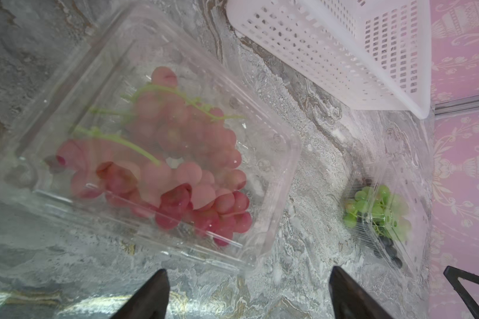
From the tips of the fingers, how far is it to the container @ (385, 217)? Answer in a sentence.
Measured from the fingertips, the container @ (385, 217) is 0.280 m away.

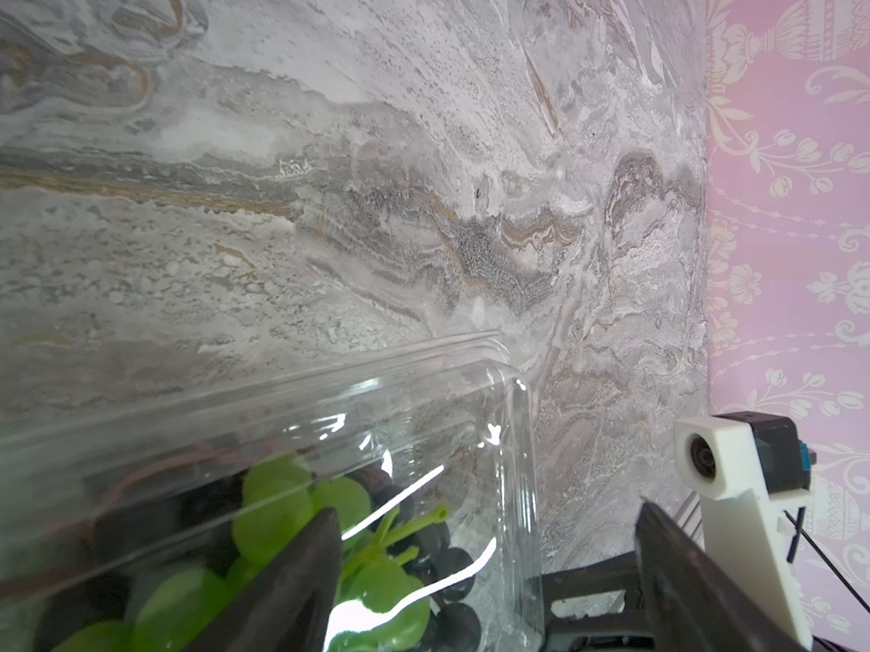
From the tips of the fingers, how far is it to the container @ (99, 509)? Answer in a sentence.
Measured from the fingertips, the container @ (99, 509) is 0.120 m away.

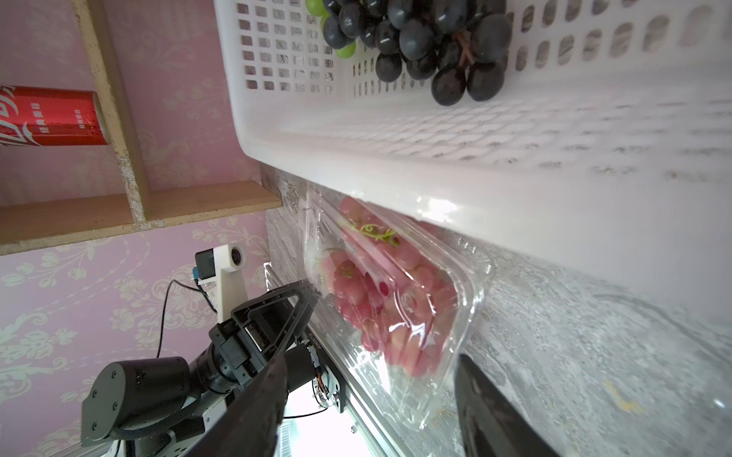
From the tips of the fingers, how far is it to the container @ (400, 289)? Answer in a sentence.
Measured from the fingertips, the container @ (400, 289) is 0.108 m away.

